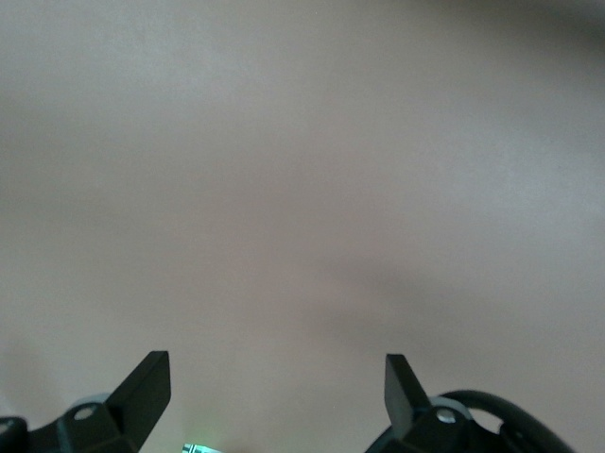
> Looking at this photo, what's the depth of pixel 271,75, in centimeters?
52.9 centimetres
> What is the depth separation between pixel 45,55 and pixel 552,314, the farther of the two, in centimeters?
8.9 centimetres
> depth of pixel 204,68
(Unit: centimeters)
52.4 centimetres
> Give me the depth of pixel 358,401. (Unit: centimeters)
64.2 centimetres
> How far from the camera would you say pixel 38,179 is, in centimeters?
55.2 centimetres
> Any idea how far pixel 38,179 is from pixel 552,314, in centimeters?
84.9 centimetres
